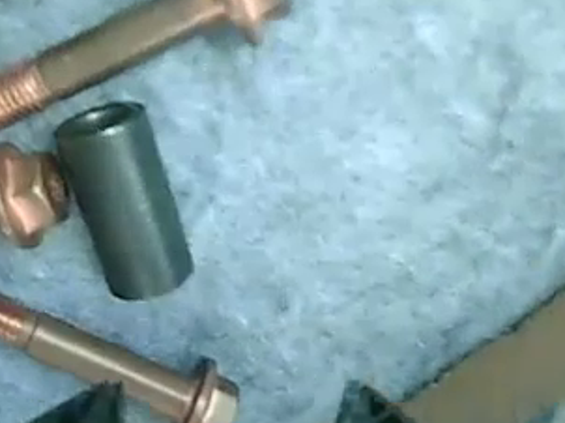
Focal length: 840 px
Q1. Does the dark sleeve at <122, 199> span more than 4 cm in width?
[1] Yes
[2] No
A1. 2

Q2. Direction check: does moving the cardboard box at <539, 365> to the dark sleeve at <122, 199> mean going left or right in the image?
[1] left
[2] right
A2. 1

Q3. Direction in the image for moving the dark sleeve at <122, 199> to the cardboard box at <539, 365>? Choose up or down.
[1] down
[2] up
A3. 1

